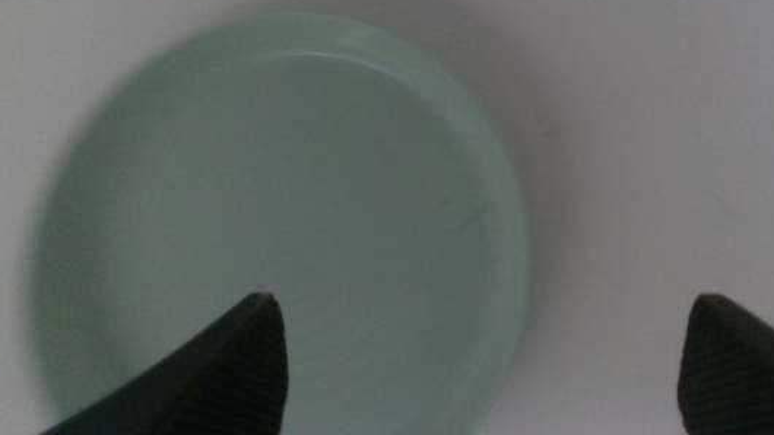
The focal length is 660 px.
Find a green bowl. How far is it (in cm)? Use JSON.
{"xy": [276, 222], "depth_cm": 26.1}
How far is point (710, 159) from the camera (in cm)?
24.7
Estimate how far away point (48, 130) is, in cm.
27.8
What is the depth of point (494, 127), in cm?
25.4
